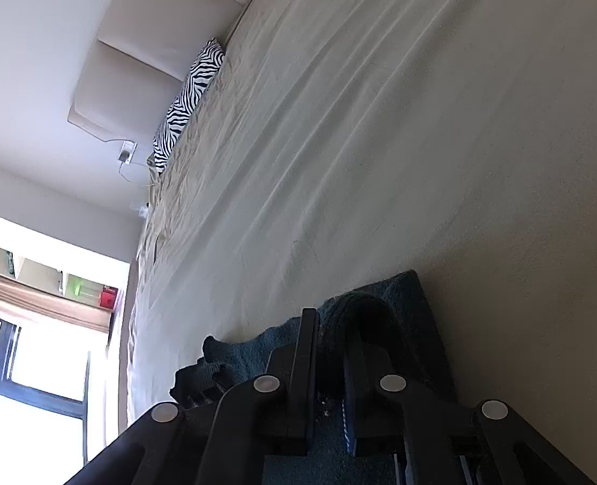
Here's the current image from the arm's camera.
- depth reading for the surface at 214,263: 412 mm
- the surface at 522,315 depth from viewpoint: 105 mm
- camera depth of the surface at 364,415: 73 mm
